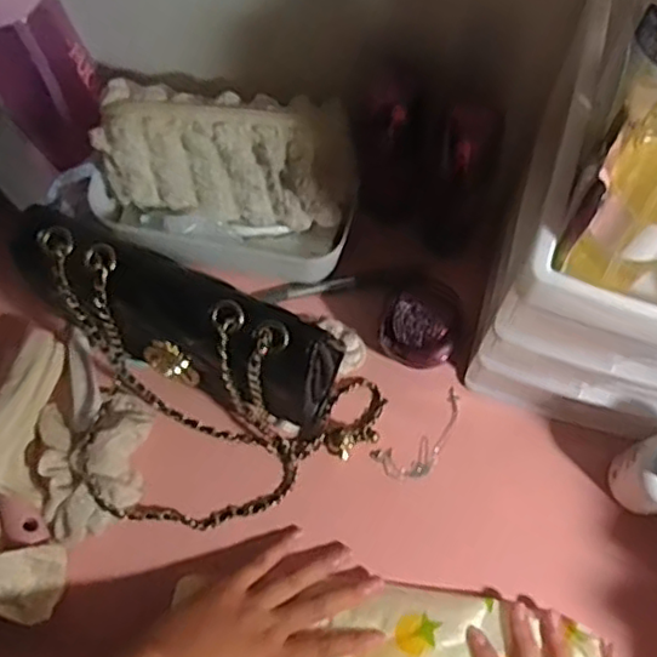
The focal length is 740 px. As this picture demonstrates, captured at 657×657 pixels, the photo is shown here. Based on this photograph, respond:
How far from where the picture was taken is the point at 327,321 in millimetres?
585

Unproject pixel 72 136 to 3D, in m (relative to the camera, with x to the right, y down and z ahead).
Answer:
(-0.207, -0.156, 0.611)

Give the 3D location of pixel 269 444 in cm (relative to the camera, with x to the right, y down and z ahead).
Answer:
(-4.4, 8.8, 55.9)

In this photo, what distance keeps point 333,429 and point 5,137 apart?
40.1cm

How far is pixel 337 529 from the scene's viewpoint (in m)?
0.549

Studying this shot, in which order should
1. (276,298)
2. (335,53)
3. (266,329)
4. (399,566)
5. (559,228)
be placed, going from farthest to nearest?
1. (276,298)
2. (399,566)
3. (335,53)
4. (266,329)
5. (559,228)

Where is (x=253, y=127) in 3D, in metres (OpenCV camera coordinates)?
(-0.051, -0.139, 0.514)

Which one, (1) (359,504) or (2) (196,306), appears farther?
(1) (359,504)

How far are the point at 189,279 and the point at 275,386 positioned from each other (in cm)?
8.2

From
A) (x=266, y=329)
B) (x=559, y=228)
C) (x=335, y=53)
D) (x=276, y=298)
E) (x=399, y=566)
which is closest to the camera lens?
(x=559, y=228)

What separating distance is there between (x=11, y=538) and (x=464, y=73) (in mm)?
450

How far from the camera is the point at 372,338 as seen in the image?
0.574m

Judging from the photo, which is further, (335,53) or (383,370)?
(383,370)

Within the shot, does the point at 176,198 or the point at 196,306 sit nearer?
the point at 196,306

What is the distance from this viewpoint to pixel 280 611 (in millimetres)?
511

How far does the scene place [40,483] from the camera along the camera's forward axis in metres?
0.545

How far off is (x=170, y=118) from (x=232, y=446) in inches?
9.60

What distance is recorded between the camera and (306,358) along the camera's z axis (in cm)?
43.7

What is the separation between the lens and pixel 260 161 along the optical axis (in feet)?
1.724

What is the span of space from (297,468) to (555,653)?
0.222 m

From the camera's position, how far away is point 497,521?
21.46 inches

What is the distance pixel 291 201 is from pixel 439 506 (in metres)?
0.254

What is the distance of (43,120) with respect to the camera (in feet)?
1.917
